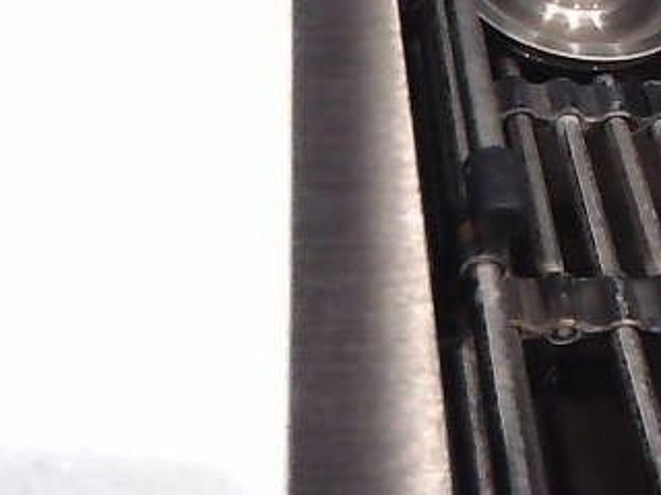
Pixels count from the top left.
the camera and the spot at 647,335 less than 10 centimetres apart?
no
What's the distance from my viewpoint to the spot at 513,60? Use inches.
It's about 11.9 inches away.
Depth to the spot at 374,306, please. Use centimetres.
Somewhere near 16.0 centimetres.
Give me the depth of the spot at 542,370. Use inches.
Estimated at 10.0 inches.
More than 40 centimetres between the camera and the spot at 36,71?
no
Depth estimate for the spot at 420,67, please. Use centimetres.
Somewhere near 24.2 centimetres.
